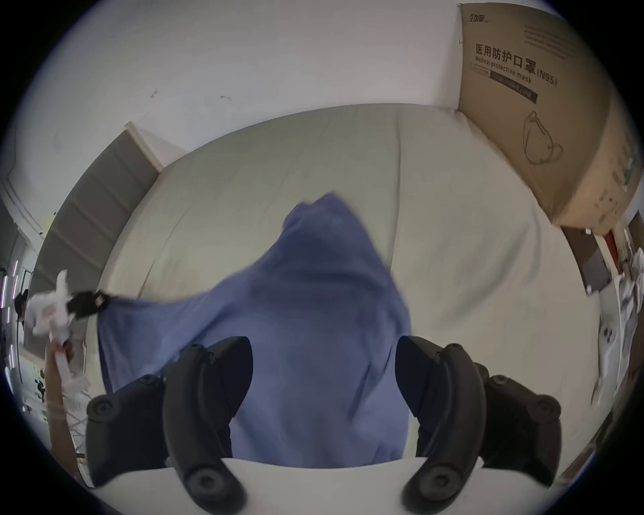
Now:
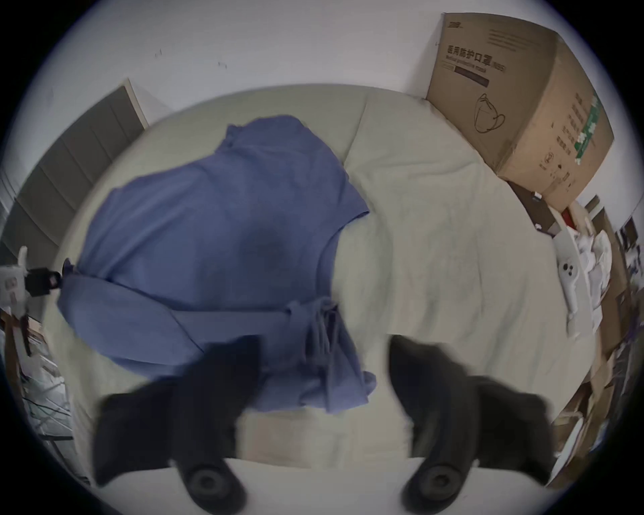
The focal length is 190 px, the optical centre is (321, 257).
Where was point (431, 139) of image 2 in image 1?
[484, 193]
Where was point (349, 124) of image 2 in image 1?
[384, 186]
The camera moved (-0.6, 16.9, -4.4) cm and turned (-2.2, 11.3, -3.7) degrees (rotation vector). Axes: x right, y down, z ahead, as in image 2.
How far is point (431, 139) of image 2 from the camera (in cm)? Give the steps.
In image 1: (484, 193)
Lens distortion: too large to triangulate
Depth ~ 35.0 cm
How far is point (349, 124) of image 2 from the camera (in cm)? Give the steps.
In image 1: (384, 186)
Lens distortion: too large to triangulate
Depth ~ 35.7 cm
